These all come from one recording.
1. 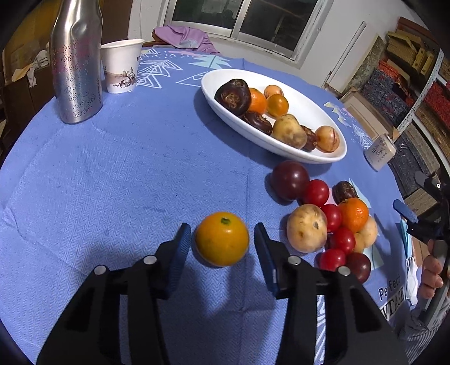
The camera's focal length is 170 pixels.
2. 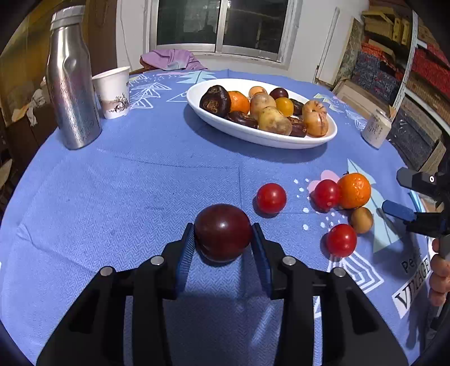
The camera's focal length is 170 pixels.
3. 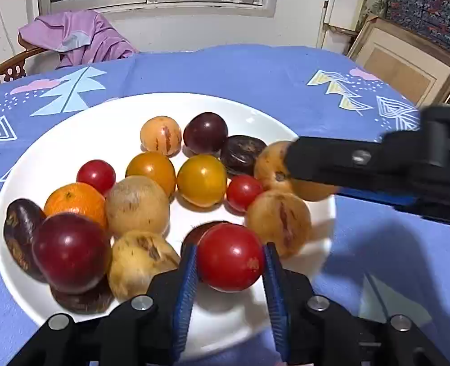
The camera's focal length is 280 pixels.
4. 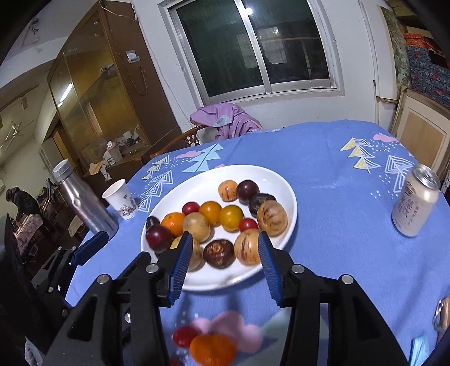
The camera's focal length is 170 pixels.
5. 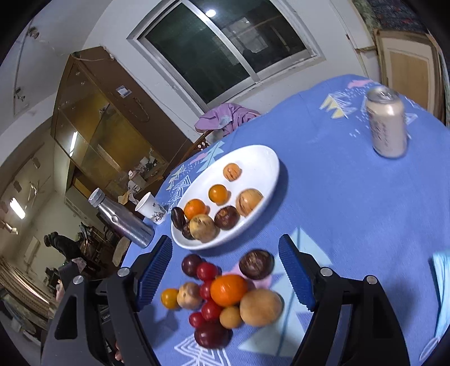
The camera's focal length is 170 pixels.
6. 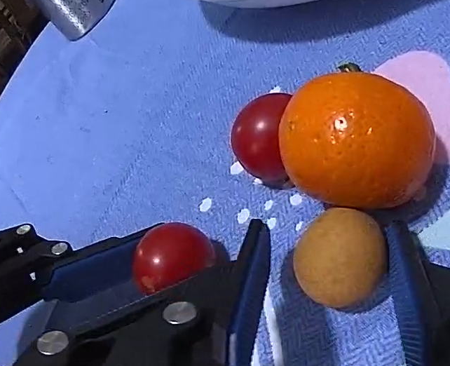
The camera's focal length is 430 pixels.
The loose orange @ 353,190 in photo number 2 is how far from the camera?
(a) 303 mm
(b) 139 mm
b
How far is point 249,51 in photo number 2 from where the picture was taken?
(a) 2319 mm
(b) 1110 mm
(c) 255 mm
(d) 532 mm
b
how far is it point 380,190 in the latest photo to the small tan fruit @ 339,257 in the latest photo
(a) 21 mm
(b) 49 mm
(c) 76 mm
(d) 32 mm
a
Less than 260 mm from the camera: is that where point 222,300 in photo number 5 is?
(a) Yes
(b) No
a
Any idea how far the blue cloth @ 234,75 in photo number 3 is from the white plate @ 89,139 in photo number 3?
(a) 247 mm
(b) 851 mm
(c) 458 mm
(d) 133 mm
a
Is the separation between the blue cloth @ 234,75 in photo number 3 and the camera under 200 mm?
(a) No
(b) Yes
a
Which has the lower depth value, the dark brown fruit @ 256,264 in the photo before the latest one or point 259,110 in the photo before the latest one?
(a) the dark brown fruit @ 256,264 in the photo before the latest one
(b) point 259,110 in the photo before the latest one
a
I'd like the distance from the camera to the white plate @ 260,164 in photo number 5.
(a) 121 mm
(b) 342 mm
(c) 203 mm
b
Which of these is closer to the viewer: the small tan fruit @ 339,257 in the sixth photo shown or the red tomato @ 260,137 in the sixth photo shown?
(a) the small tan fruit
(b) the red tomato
a
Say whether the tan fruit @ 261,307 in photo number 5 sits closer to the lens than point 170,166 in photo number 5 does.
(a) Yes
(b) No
a
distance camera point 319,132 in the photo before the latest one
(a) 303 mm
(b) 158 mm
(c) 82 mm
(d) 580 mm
a
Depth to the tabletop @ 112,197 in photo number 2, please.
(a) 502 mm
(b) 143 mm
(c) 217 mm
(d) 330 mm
b
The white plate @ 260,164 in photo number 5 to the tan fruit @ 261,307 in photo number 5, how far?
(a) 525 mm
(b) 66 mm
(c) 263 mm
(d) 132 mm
c
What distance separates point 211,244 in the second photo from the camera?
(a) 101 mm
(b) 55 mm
a
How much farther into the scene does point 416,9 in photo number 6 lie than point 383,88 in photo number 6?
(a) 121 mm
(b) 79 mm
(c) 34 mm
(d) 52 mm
d
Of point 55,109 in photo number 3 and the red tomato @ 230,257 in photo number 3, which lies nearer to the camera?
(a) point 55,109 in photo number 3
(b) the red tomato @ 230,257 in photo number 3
b
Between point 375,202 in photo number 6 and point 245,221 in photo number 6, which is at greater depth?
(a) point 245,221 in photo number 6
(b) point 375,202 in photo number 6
a
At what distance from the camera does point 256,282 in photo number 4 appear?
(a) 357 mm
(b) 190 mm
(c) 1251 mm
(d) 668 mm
b
